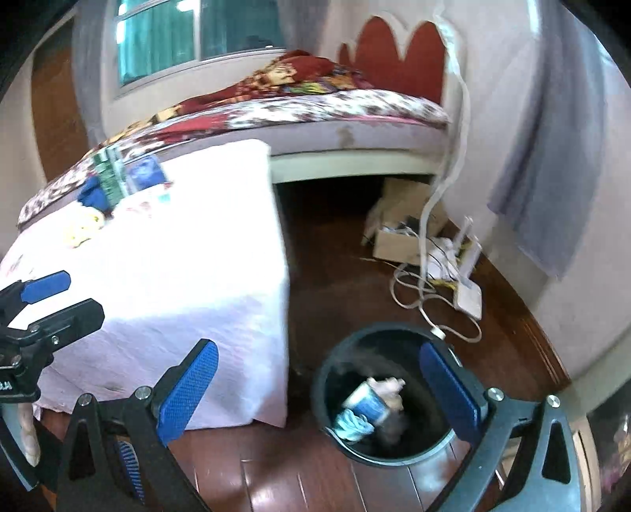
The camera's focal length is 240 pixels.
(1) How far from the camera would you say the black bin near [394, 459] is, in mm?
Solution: 236 mm
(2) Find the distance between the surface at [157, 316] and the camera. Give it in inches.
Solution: 7.8 in
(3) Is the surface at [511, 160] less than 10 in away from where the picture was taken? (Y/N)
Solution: N
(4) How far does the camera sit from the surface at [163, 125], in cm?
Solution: 76.9 cm
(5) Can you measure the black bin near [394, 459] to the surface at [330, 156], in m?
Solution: 0.803 m
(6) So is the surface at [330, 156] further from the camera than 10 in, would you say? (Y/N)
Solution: Y
